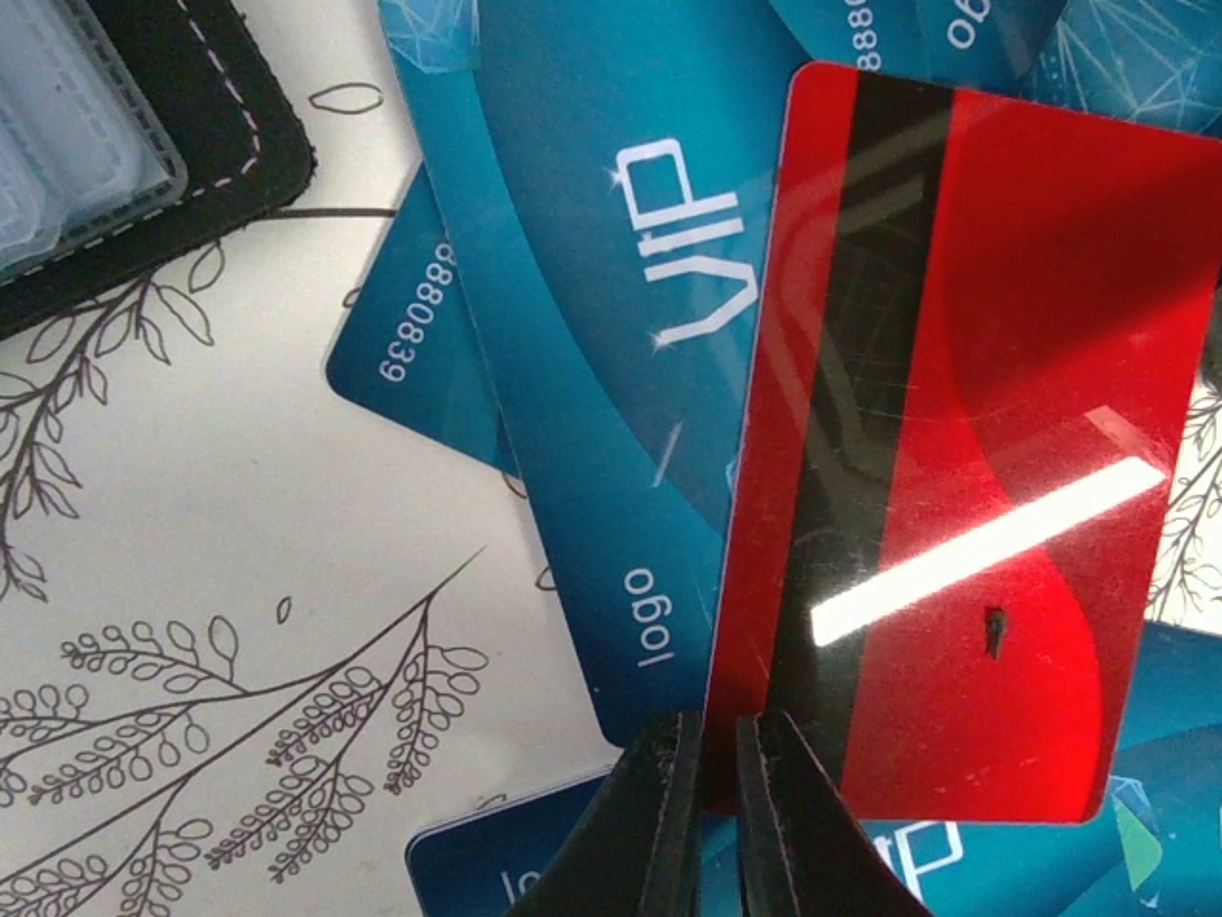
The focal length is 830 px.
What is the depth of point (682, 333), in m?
0.090
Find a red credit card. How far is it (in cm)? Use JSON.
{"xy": [997, 234], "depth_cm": 9.3}
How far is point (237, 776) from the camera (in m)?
0.089
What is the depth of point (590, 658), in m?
0.095
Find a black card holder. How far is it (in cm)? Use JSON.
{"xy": [182, 42], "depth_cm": 7.6}
